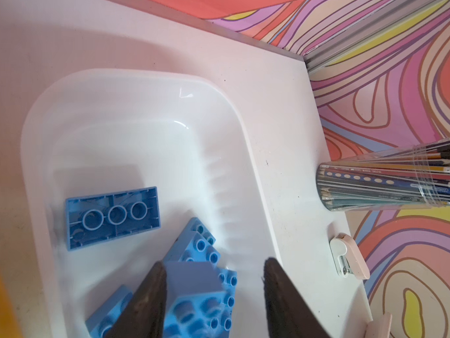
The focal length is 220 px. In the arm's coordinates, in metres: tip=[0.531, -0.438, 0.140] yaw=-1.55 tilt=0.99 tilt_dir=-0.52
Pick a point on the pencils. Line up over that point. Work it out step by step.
Pencils: at (390, 180)
Going straight down, the gripper lands at: (123, 256)
Gap right in the image ≈ 0.327 m
Gap up in the image ≈ 0.077 m
Image right, in the arm's axes = (cos(yaw), sin(yaw)) = (cos(-1.55), sin(-1.55)) = (0.021, -1.000)
Image up, in the arm's axes = (-sin(yaw), cos(yaw)) = (1.000, 0.021)
Move = gap right × image right + gap up × image up = 0.327 × (0.021, -1.000) + 0.077 × (1.000, 0.021) = (0.084, -0.325) m
New position = tip + move = (0.531, -0.438) + (0.084, -0.325) = (0.615, -0.763) m
Length of the move = √(0.084² + (-0.325)²) = 0.336 m
Already lined up (within 0.02 m)? 0.336 ≥ 0.02, so no
